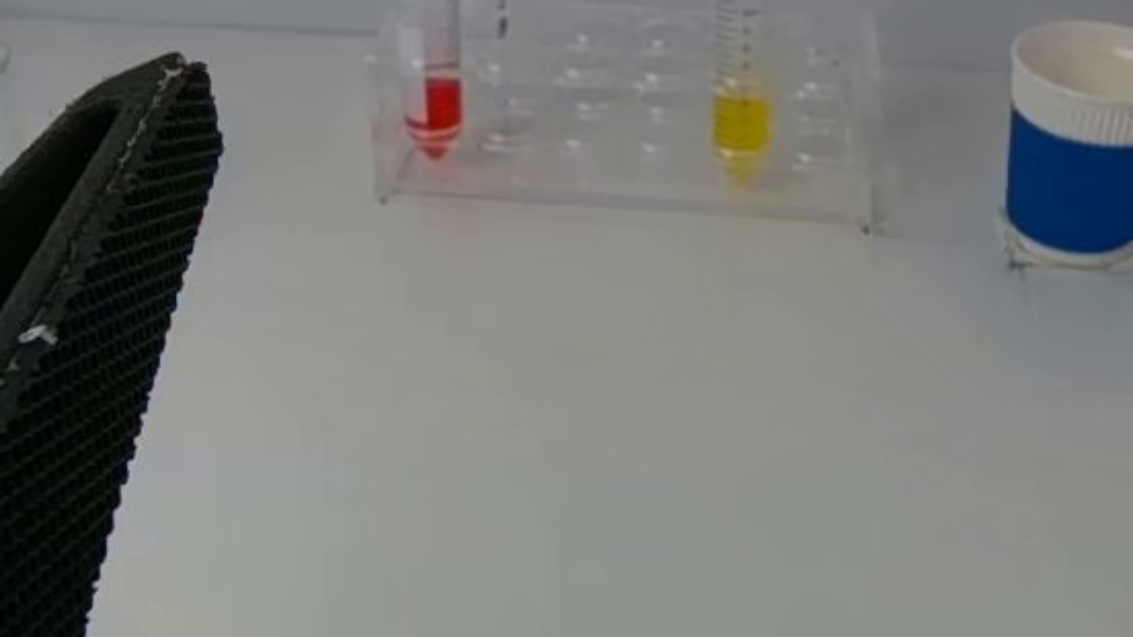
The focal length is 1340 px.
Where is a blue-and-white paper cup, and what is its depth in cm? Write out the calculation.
Position in the image: (1105, 79)
Endpoints: (1093, 267), (1106, 22)
Apparent size = sqrt((1106 - 1093)**2 + (267 - 22)**2) = 245 px
Physical size ~ 10.9 cm
Depth = focal length * physical size / apparent size = 1340 * 10.9 / 245 = 59.6 cm
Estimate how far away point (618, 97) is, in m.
0.720
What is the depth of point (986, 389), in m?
0.525
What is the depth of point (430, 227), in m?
0.619
